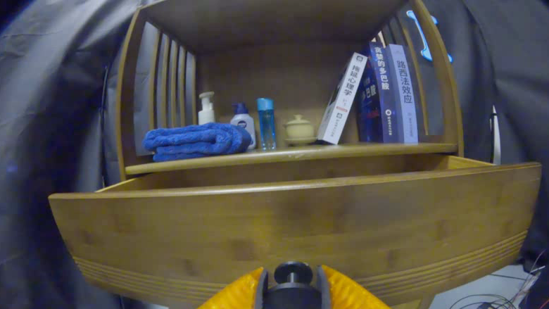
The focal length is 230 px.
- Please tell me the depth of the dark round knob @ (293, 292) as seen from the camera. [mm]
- Around 104 millimeters.
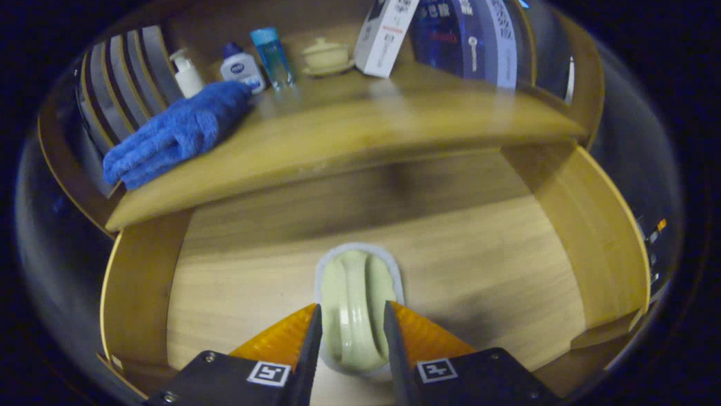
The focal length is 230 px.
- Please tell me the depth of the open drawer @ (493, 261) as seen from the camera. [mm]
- Around 187 millimeters.
